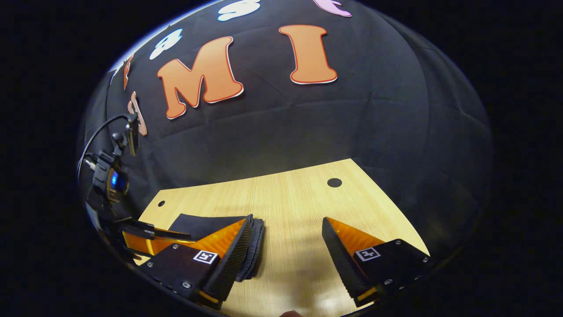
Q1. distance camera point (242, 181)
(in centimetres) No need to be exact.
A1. 63 centimetres.

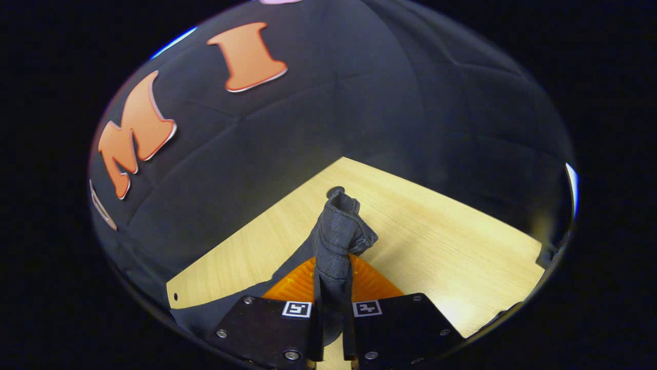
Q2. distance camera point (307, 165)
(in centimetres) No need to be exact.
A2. 52 centimetres.

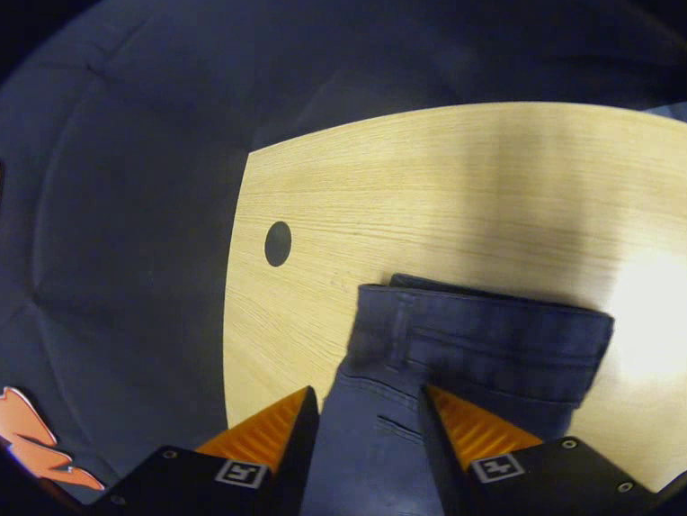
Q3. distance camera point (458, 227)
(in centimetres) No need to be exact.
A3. 19 centimetres.

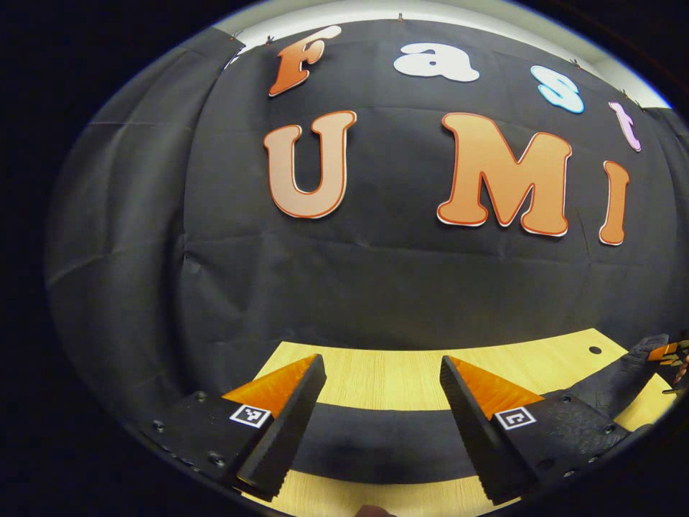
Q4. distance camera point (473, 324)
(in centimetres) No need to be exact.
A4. 51 centimetres.

